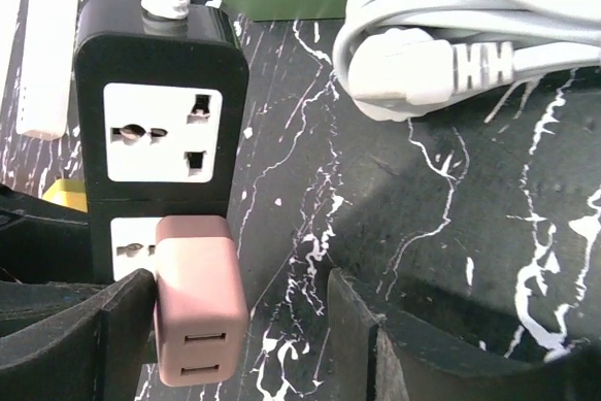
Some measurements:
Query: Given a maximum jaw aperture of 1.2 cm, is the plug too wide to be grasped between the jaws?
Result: Yes.
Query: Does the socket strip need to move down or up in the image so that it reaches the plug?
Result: Down.
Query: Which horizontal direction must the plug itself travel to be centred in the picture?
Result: Right.
